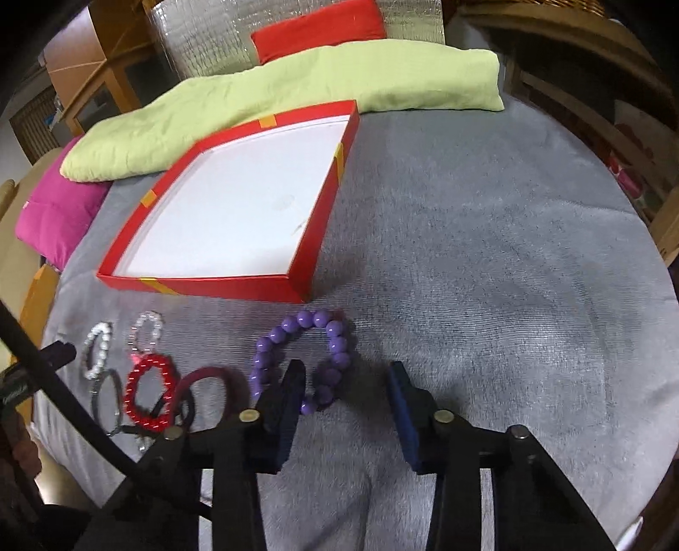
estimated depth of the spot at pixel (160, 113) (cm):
32.0
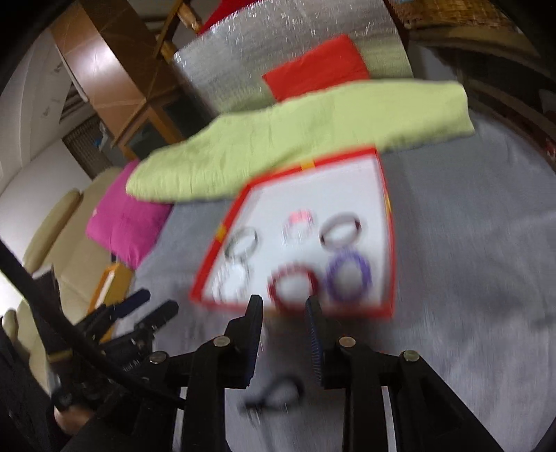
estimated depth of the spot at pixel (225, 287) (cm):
29.1
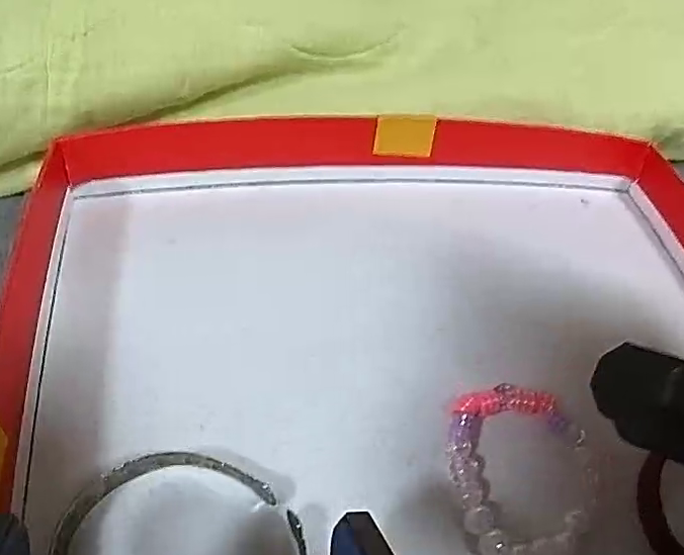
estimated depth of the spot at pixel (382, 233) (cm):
22.7
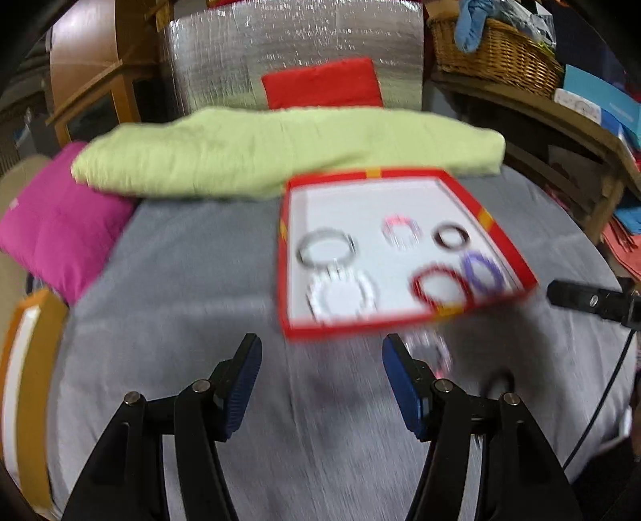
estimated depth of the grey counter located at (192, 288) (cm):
25.4
